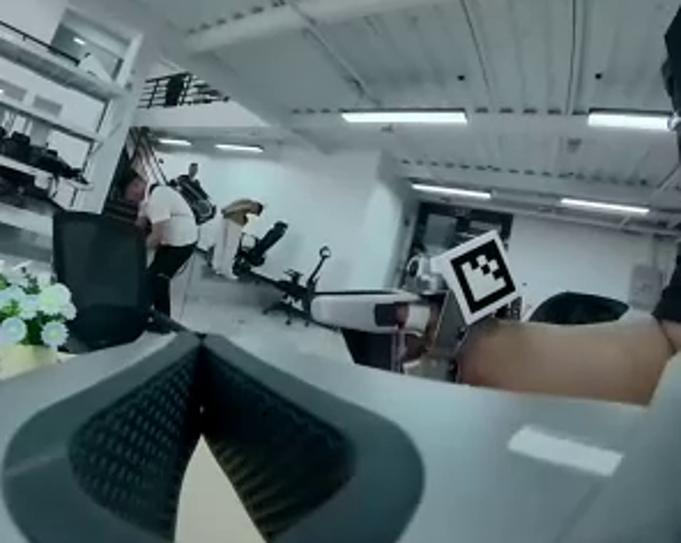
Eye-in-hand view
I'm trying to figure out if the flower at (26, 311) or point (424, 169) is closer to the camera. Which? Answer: Should be the flower at (26, 311).
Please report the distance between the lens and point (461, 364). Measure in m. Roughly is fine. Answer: Looks like 0.37 meters.
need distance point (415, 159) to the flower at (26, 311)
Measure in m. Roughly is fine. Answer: My estimate is 5.20 meters.
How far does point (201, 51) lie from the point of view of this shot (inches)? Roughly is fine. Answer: The depth is 117 inches.
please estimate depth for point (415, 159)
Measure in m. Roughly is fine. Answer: Close to 5.05 meters.
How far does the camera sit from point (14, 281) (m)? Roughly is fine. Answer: About 0.36 meters from the camera.
